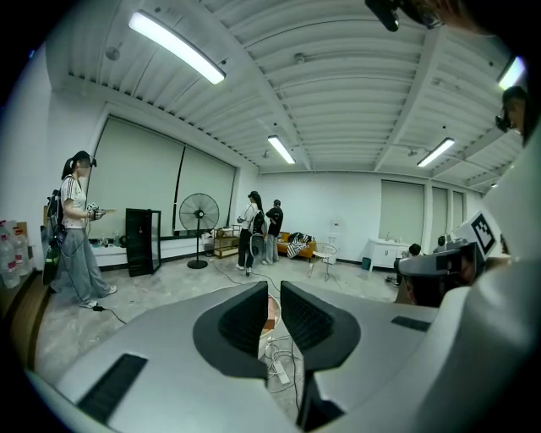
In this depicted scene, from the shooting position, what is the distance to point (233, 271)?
2.324 m

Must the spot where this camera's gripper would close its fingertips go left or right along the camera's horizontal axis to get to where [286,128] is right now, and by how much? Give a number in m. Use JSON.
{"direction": "right", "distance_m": 0.243}

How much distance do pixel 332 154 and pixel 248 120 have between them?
2258mm

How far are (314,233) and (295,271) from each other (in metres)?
1.571

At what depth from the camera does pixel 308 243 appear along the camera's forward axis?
3.590 m

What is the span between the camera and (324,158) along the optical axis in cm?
332.6

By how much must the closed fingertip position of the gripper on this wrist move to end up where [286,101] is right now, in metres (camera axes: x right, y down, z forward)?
(0.212, -1.862, 1.447)

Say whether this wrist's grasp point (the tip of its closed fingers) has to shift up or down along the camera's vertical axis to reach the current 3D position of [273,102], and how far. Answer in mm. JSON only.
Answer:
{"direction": "up", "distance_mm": 1699}

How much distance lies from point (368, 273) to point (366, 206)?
183.1cm

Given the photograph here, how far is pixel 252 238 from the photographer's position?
2235mm

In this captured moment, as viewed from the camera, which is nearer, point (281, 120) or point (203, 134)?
point (281, 120)

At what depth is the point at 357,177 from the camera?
3.294 m

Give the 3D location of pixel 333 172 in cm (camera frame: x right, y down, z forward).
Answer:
(187.7, -142.0, 360.6)

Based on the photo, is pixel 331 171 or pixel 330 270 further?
pixel 331 171

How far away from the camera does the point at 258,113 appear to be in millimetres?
1903

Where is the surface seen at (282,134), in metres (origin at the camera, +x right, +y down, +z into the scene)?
(0.219, -1.819, 2.499)

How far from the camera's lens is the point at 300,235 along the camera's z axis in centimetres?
373.6

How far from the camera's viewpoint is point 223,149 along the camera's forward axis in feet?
10.212

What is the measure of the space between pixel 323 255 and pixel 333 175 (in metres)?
2.551

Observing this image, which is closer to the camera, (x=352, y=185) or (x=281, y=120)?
(x=281, y=120)

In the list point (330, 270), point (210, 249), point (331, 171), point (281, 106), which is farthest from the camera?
point (331, 171)

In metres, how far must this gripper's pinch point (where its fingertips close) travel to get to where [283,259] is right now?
3.489

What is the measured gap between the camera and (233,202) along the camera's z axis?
397.4 centimetres

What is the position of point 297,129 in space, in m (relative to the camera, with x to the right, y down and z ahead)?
(0.513, -1.796, 2.271)

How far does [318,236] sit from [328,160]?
229.6cm

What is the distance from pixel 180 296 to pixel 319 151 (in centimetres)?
404.2

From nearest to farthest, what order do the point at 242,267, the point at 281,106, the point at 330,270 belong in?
the point at 281,106
the point at 242,267
the point at 330,270
